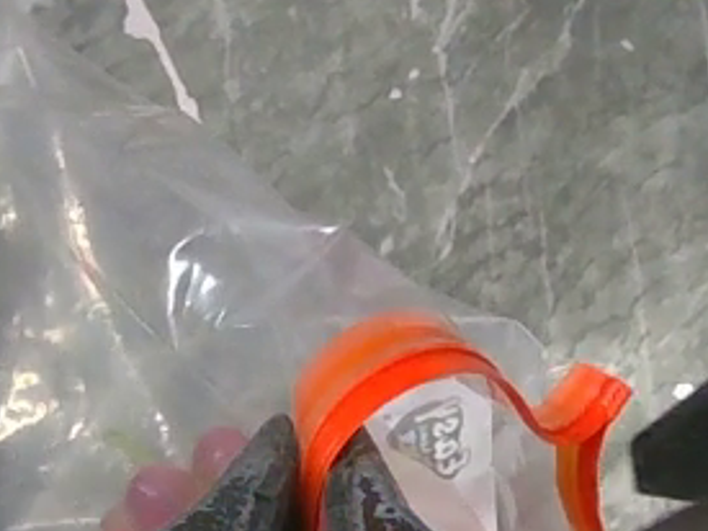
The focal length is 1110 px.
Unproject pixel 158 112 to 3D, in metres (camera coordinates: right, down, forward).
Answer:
(-0.065, -0.051, 0.374)

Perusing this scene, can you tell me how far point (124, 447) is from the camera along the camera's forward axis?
344mm

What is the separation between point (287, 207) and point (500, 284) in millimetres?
78

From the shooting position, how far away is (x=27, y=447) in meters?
0.339

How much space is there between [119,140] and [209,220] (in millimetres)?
40

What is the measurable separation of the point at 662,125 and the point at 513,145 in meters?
0.060

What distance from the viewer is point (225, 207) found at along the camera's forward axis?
370mm

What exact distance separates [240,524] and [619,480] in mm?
291

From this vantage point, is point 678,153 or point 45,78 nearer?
point 45,78

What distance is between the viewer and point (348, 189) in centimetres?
38.1

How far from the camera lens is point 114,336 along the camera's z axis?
13.87 inches

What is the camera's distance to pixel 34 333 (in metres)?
0.348

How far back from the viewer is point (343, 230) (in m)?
0.375

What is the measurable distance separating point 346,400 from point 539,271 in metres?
0.260

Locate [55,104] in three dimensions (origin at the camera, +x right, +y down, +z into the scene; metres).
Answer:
(-0.098, -0.053, 0.368)

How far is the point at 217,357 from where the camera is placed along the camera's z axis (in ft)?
1.171

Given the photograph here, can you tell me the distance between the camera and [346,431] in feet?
0.432

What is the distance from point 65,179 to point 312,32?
0.100 meters

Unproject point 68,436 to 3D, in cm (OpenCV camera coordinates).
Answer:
(-8.8, 5.3, 34.2)
